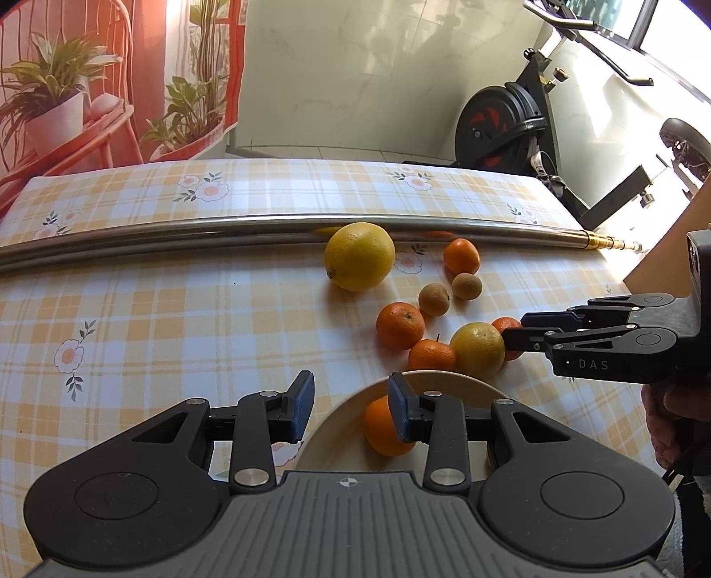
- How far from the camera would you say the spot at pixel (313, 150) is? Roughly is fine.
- 53 in
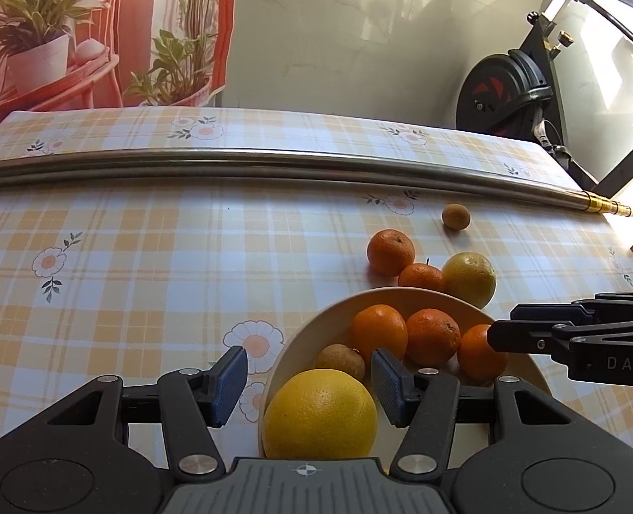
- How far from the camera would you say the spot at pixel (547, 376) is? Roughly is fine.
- 10 in
